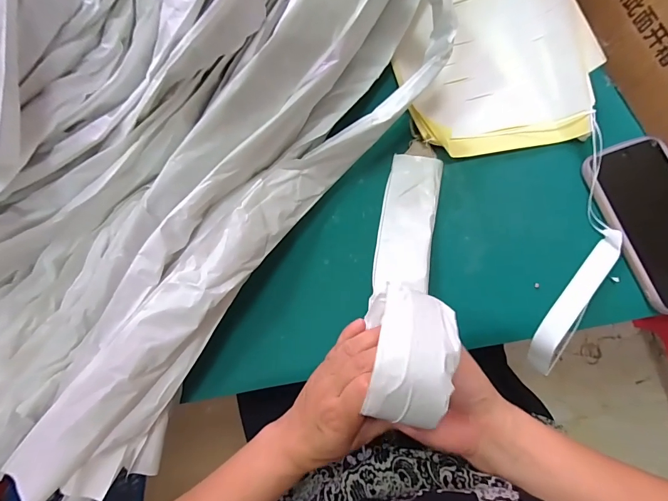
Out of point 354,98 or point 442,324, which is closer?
point 442,324

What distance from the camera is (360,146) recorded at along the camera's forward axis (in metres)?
0.382

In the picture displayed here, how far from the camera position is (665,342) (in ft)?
3.089

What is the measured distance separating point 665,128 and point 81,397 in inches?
24.33

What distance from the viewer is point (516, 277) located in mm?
376

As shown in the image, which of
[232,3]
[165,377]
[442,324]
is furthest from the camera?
[165,377]

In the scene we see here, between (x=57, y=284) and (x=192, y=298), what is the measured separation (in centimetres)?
16.3

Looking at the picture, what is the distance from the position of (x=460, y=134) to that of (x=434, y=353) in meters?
0.268

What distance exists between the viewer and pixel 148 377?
1.095 ft

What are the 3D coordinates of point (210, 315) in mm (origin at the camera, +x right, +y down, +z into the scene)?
(-115, 61, 341)

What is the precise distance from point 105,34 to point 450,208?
15.33 inches

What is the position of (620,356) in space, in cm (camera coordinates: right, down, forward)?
(79.0, 29.3, 100.7)

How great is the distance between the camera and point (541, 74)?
391mm

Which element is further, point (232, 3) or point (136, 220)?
point (136, 220)

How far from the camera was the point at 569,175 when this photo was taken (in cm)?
38.9

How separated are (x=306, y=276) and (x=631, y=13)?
43.1cm

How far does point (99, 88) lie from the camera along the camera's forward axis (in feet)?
1.136

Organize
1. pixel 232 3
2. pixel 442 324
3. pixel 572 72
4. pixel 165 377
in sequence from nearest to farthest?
pixel 442 324 → pixel 232 3 → pixel 165 377 → pixel 572 72

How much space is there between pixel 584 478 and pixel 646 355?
1.013 m

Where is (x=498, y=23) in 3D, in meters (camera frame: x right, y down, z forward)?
(0.181, -0.250, 0.402)

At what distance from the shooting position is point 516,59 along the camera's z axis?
15.70 inches

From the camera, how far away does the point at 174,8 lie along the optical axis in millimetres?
321

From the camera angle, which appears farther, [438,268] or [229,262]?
[438,268]
